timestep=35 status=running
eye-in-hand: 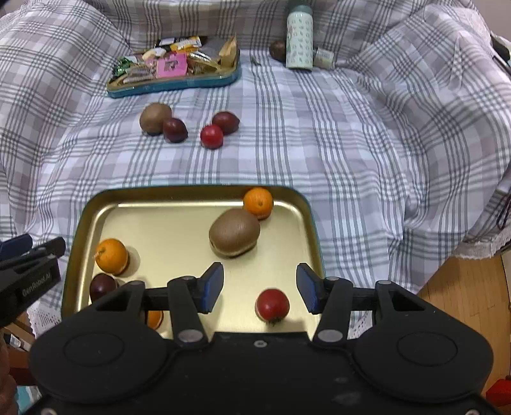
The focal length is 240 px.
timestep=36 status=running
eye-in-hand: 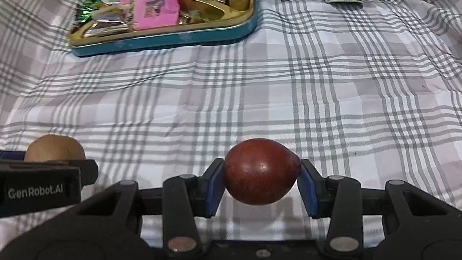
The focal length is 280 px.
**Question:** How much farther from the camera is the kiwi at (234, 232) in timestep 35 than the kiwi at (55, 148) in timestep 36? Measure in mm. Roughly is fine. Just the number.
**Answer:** 107

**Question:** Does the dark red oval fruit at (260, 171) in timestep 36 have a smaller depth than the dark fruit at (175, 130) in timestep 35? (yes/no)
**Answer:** yes

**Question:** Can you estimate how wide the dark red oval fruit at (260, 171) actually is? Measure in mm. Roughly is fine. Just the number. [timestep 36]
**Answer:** 36

